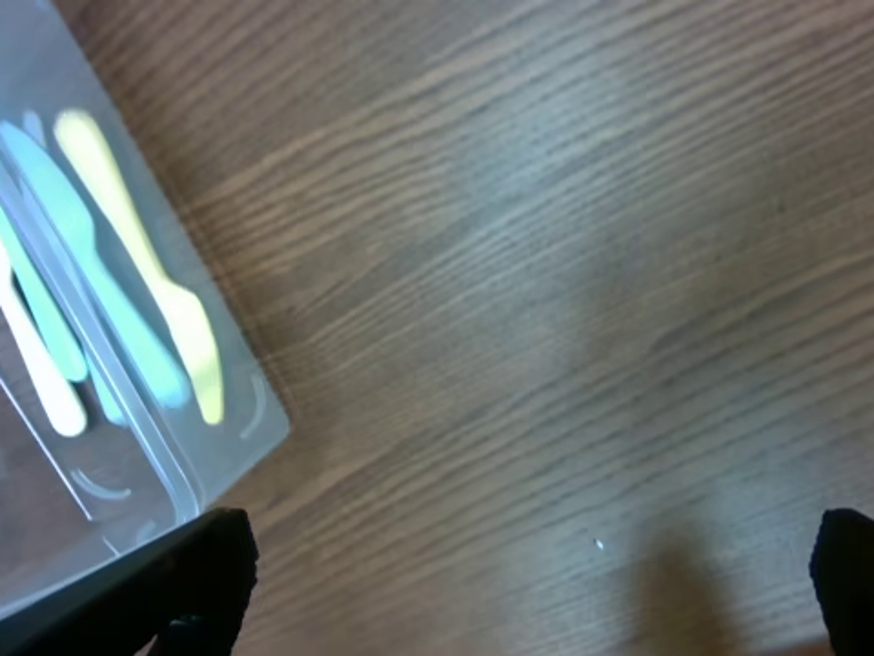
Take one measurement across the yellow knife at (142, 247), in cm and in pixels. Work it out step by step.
Real size ≈ 16.6 cm
Opposite edges: (70, 110), (223, 400)
Size in pixels = sqrt((223 - 70)^2 + (400 - 110)^2) = 328 px
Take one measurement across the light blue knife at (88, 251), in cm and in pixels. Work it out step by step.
Real size ≈ 16.9 cm
Opposite edges: (17, 128), (179, 405)
Size in pixels = sqrt((179 - 17)^2 + (405 - 128)^2) = 321 px
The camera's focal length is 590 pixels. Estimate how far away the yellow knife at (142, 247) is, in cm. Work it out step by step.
Depth = focal length * real size / size in pixels = 590 * 16.6 / 328 = 29.9 cm
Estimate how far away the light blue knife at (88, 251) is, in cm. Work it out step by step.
Depth = focal length * real size / size in pixels = 590 * 16.9 / 321 = 31.1 cm
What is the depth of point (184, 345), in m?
0.320
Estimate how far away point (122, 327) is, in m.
0.321
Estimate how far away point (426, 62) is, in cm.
27.8
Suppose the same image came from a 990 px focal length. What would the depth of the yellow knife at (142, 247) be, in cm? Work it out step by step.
Depth = focal length * real size / size in pixels = 990 * 16.6 / 328 = 50.1 cm
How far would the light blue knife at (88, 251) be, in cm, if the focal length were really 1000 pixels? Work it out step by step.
Depth = focal length * real size / size in pixels = 1000 * 16.9 / 321 = 52.6 cm
